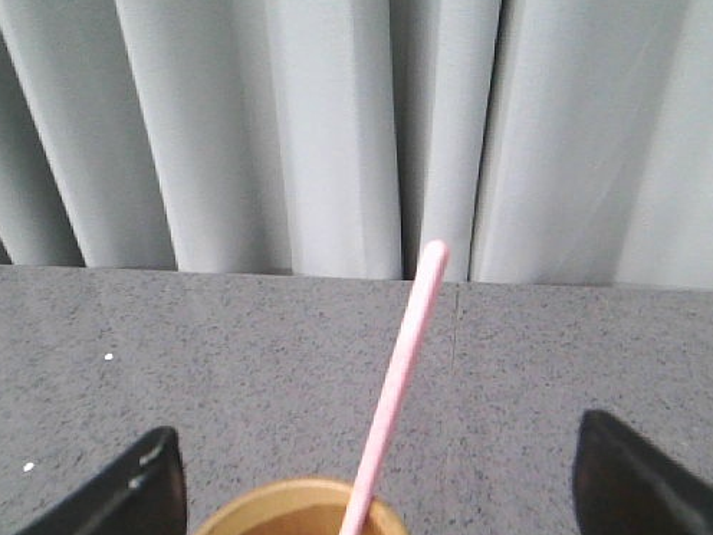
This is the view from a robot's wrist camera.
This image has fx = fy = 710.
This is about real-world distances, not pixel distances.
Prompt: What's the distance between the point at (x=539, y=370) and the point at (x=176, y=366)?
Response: 24.9 cm.

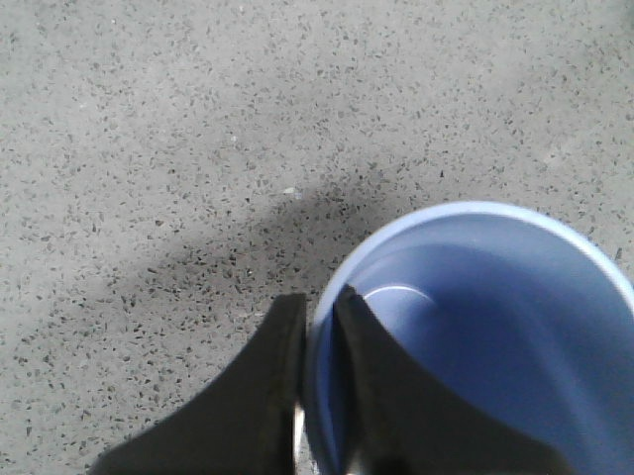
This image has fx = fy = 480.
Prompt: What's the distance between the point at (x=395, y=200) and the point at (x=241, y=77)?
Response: 9.5 cm.

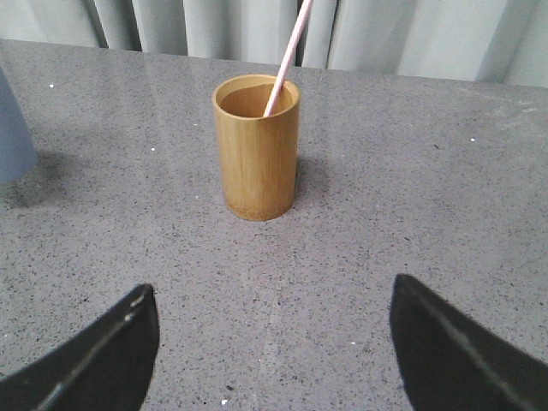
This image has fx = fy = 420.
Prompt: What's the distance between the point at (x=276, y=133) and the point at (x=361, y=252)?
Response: 14.9 cm.

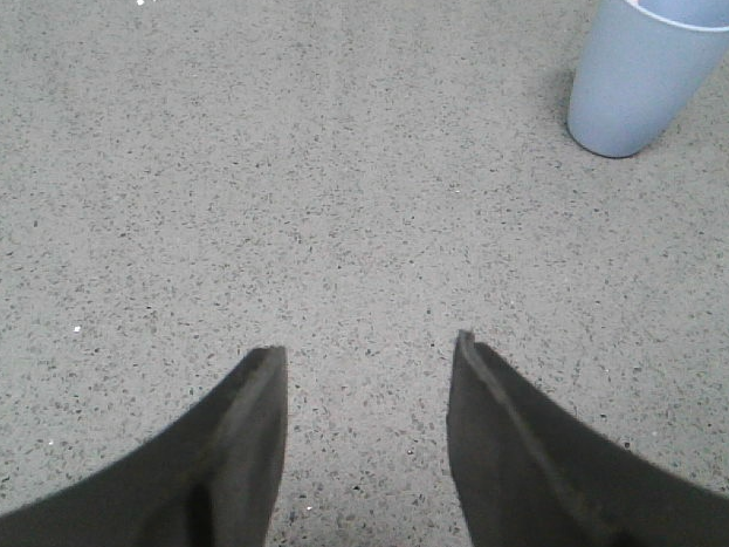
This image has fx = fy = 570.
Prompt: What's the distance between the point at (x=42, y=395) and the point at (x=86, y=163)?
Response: 14.8 cm.

